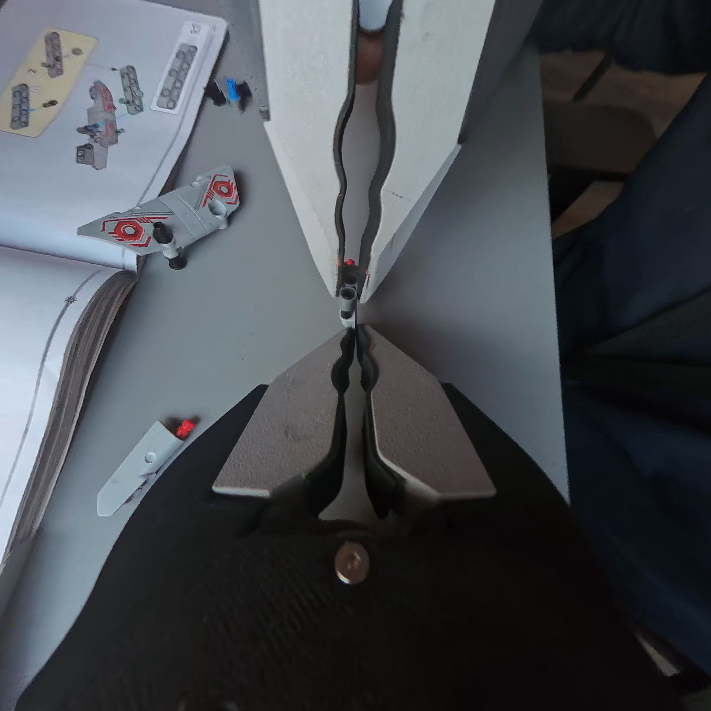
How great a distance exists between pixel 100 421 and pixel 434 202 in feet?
0.709

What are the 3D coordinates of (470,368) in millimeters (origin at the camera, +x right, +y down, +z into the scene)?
(64, 7, 165)

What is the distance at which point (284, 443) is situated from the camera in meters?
0.075

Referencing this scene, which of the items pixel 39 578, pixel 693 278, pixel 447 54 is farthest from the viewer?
pixel 693 278

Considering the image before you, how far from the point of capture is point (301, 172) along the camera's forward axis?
0.098 m

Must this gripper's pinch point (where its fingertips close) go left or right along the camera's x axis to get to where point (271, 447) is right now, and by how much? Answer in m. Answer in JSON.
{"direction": "left", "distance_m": 0.021}

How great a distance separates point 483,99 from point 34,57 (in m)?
0.262

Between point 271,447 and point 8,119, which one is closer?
point 271,447

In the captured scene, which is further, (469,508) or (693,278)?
(693,278)

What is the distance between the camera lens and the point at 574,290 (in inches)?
8.98

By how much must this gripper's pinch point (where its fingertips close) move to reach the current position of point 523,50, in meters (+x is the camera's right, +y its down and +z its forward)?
(0.137, -0.233, 0.091)

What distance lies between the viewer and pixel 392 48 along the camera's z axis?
84 mm

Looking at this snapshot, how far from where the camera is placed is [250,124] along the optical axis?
187 mm

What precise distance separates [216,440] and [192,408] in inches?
2.98

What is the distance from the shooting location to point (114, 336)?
0.469 ft

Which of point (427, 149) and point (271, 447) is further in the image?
point (427, 149)

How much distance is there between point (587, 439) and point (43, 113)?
0.379 meters

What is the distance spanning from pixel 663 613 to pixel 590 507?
0.175 feet

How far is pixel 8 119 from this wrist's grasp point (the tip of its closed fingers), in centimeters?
21.8

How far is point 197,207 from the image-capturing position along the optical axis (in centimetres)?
15.2

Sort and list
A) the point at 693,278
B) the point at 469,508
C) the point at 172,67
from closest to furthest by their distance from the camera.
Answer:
1. the point at 469,508
2. the point at 693,278
3. the point at 172,67

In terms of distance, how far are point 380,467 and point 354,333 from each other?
0.071 meters

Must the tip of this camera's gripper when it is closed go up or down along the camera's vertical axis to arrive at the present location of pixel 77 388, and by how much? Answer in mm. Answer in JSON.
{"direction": "down", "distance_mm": 29}

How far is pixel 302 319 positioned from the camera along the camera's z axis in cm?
15.9

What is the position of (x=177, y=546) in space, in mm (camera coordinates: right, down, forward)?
(-33, 36, 56)

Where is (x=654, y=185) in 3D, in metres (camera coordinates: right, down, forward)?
(0.178, -0.101, 0.177)

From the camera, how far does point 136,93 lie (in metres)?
0.179
